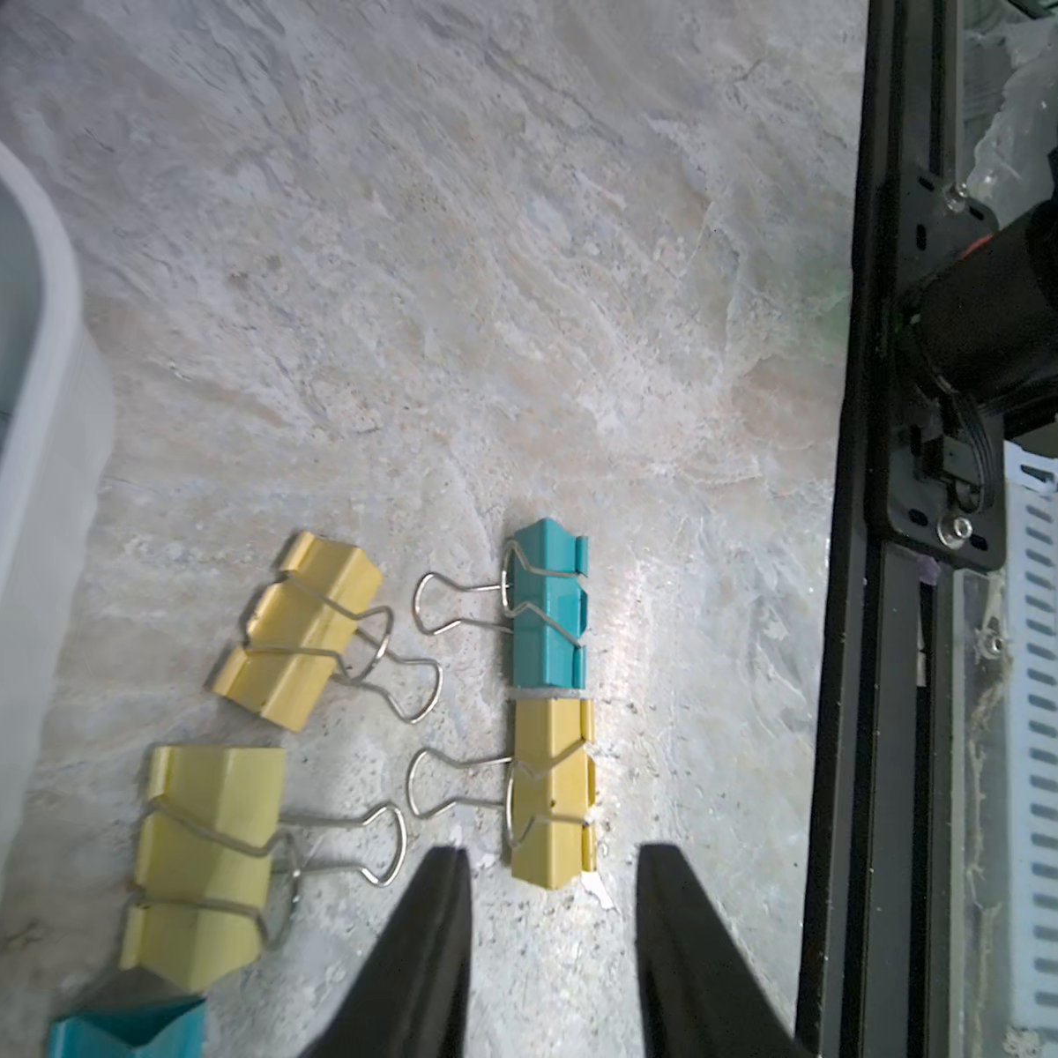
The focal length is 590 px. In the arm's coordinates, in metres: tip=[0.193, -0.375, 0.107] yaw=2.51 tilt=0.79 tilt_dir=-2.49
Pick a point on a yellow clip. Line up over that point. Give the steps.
Yellow clip: pixel (551, 796)
Going straight down, the gripper lands at: (465, 799)
Offset right in the image ≈ 0.023 m
Offset up in the image ≈ 0.002 m
Image right, in the arm's axes = (cos(yaw), sin(yaw)) = (cos(2.51), sin(2.51)) = (-0.807, 0.590)
Image up, in the arm's axes = (-sin(yaw), cos(yaw)) = (-0.590, -0.807)
Move = offset right * image right + offset up * image up = 0.023 * (-0.807, 0.590) + 0.002 * (-0.590, -0.807) = (-0.020, 0.012) m
Goal = tip + move = (0.193, -0.375) + (-0.020, 0.012) = (0.173, -0.363) m
Distance to move = sqrt((-0.020)^2 + 0.012^2) = 0.023 m
Lined up before the move (within 0.02 m)? 0.023 >= 0.02, so no
